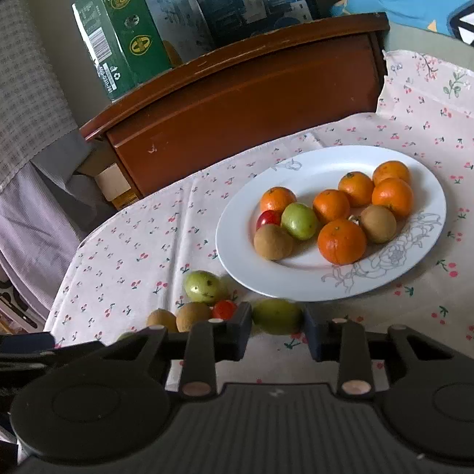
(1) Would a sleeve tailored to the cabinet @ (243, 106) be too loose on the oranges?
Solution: yes
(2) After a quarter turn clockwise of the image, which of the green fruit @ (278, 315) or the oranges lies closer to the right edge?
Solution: the oranges
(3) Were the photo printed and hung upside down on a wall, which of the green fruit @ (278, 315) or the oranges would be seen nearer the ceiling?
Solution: the green fruit
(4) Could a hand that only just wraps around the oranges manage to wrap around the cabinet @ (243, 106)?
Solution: no
